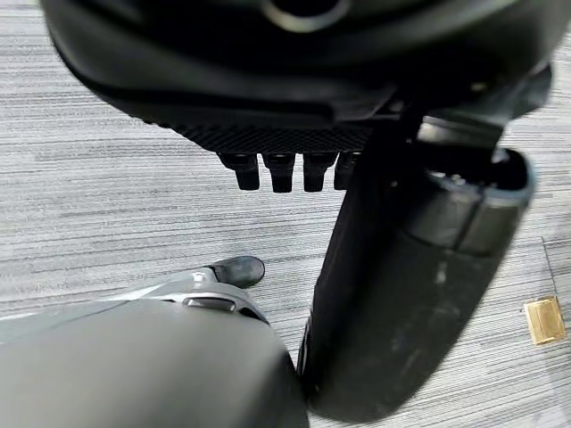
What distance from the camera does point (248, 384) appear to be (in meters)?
0.085

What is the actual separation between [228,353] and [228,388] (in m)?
0.017

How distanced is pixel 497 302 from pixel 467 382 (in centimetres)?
20.9

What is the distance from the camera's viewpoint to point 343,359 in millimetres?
67

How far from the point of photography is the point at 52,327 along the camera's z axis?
10.0 cm

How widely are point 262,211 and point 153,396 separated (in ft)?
1.753

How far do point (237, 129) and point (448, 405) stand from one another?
2.562ft

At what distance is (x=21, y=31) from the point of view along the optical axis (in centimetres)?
56.1

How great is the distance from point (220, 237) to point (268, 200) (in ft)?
0.439

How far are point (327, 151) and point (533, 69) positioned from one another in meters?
0.054

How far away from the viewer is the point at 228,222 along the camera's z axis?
58.2 centimetres

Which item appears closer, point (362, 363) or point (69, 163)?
point (362, 363)

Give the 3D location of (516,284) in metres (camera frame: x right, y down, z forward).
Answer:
(0.561, 0.156, 0.703)

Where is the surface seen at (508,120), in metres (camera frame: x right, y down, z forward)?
(0.042, -0.021, 0.054)

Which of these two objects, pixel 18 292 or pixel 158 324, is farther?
pixel 18 292

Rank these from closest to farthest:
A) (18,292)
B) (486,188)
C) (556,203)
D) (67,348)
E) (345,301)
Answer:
(486,188)
(345,301)
(67,348)
(18,292)
(556,203)

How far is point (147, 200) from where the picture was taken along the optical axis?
1.835 ft

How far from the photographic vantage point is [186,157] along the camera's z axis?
59.1 cm

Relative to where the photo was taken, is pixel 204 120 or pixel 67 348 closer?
pixel 204 120

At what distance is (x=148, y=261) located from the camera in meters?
0.540

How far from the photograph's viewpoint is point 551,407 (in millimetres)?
662

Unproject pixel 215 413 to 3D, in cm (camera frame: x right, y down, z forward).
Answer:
(-2.2, 5.0, 7.2)

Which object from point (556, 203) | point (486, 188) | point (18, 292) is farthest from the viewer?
point (556, 203)
